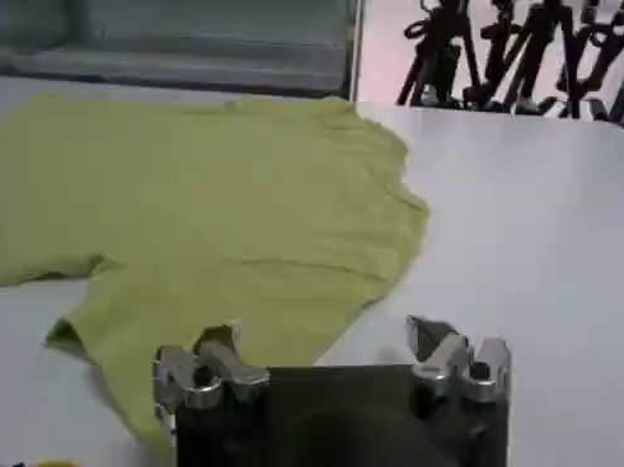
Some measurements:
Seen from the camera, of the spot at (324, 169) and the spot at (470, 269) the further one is the spot at (324, 169).
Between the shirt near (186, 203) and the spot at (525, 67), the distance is 1110 millimeters.
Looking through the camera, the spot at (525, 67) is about 1131 millimeters away.
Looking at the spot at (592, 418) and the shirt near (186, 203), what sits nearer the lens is the spot at (592, 418).
